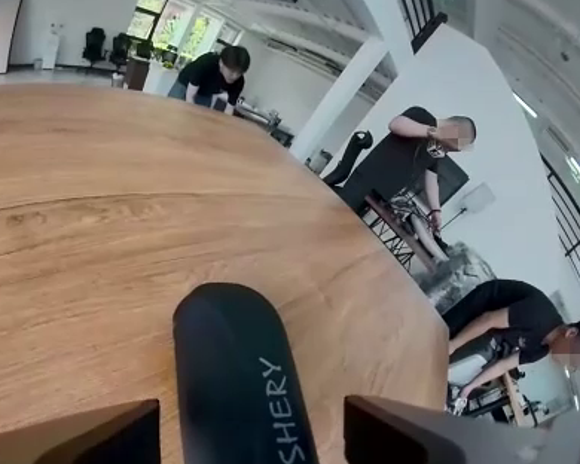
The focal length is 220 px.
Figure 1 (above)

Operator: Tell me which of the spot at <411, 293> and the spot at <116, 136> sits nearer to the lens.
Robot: spot at <116, 136>
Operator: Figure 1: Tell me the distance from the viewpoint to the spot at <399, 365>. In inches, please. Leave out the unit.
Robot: 11
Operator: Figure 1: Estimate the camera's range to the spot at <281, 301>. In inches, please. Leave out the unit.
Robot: 9
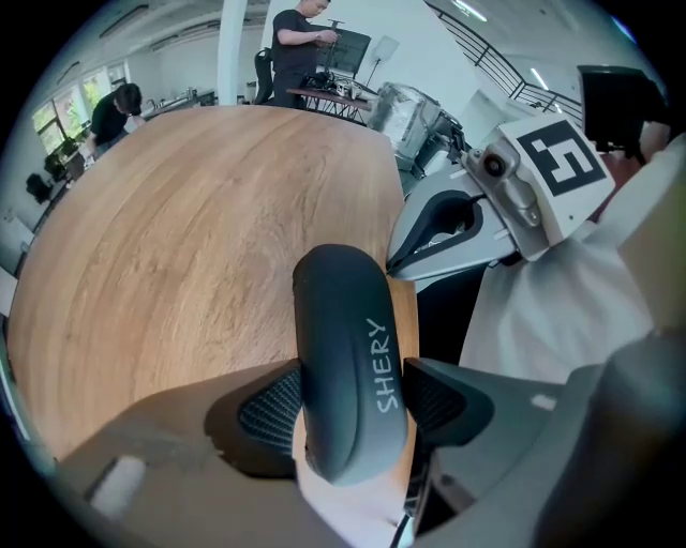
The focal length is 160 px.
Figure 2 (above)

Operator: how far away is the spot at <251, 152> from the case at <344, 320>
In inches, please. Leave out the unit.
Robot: 13
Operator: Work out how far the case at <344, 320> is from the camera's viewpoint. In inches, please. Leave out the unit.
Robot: 3
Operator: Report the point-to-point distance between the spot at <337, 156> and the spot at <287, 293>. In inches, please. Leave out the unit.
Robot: 12
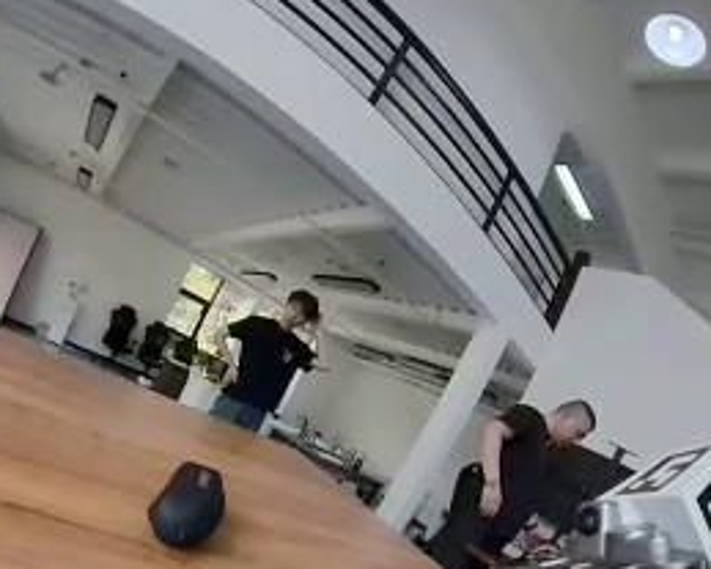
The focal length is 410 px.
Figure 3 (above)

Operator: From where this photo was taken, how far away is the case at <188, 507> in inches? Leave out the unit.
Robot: 13
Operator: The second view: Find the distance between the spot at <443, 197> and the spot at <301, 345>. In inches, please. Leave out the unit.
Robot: 6
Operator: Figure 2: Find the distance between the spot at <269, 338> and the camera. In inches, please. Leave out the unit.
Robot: 5
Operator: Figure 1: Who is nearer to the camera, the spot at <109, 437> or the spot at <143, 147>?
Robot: spot at <109, 437>
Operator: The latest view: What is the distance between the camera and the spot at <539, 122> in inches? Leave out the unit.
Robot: 159
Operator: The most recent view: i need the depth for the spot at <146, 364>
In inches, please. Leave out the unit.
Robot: 203
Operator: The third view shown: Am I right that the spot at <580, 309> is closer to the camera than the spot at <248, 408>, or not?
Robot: No.
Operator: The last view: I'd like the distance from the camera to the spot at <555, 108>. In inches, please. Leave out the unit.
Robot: 161
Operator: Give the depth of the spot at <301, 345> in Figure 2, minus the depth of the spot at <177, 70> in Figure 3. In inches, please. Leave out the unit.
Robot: -101
